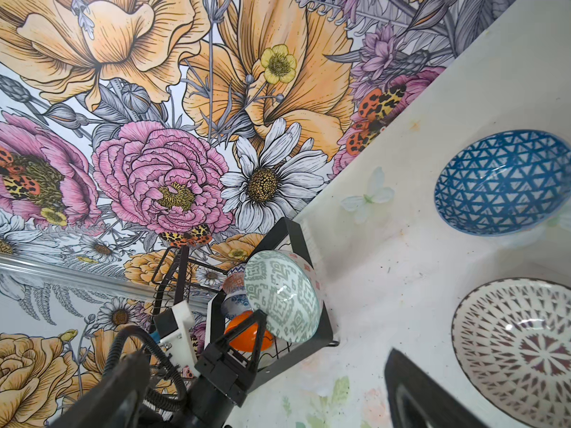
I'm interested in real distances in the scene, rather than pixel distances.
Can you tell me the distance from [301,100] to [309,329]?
390 mm

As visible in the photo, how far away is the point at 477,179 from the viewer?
34.1 centimetres

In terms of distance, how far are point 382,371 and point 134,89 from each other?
608mm

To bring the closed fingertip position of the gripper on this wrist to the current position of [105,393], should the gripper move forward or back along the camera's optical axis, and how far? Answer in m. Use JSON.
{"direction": "back", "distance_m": 0.030}

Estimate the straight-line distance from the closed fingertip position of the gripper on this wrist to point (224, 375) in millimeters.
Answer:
206

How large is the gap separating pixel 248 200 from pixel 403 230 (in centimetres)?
38.1

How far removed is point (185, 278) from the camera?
0.514m

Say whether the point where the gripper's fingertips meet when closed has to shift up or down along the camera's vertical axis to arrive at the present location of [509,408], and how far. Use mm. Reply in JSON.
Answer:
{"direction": "down", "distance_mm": 105}

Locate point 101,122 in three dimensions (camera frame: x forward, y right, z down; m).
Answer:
(0.457, -0.370, -0.170)

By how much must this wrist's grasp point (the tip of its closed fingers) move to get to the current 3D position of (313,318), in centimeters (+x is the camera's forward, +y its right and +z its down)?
(19.6, 4.0, 6.4)

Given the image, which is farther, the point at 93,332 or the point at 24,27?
the point at 93,332

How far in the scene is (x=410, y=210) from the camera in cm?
42.1

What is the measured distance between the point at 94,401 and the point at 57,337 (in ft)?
3.002

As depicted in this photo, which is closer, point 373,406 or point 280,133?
point 373,406

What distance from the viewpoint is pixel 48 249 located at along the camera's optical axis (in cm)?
67.4

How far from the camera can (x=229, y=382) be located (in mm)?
252

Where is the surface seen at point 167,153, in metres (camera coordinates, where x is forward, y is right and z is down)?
(0.523, -0.267, -0.125)

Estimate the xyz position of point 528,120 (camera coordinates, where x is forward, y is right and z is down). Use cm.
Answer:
(34.0, 30.9, -11.2)

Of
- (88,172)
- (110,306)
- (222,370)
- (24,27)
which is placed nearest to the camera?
(222,370)

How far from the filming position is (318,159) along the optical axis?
1.926 feet

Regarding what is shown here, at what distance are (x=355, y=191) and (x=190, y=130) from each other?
371 millimetres

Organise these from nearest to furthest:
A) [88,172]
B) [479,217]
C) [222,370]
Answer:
[222,370]
[479,217]
[88,172]

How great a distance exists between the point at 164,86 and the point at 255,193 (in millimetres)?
299

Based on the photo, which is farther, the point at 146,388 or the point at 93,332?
the point at 93,332

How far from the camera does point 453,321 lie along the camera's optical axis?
275 mm

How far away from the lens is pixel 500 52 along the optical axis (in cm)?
40.1

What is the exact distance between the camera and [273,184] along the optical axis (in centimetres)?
62.1
